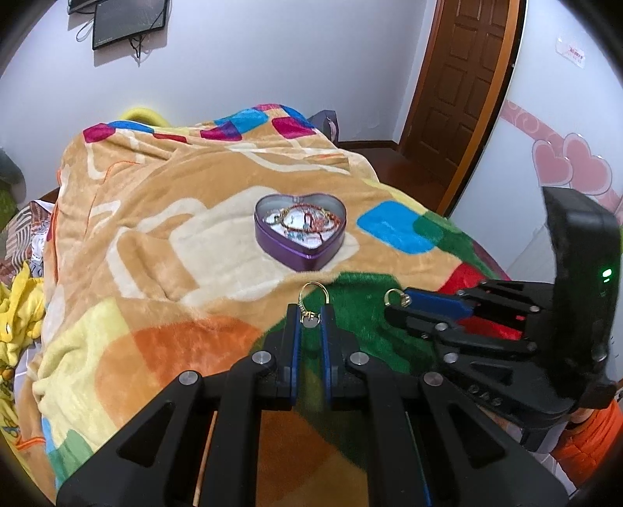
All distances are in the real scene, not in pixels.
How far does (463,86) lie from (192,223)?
77.03 inches

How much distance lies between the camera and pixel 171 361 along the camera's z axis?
0.13 meters

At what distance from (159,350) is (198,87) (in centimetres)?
136.7

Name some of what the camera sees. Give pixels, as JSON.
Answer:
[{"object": "gold ring", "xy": [313, 298]}]

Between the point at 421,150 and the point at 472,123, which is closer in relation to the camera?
the point at 472,123

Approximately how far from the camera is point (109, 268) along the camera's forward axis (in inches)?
7.27

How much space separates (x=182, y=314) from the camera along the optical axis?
0.16 metres

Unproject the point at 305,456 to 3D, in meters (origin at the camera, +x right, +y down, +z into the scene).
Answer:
(-0.004, 0.120, 0.102)

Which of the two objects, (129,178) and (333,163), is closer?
(129,178)

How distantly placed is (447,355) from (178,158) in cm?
39.5

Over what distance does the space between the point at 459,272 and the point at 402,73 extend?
203.5cm

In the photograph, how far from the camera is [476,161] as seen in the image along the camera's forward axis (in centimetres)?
90.8

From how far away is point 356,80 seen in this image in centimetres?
138.9

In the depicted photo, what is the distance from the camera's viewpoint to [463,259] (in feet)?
0.87

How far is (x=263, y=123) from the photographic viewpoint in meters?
0.63

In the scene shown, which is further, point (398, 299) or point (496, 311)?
point (398, 299)

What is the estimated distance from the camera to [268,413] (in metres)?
0.12

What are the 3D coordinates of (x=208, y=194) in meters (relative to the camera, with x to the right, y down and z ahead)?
(-0.131, -0.073, 0.279)
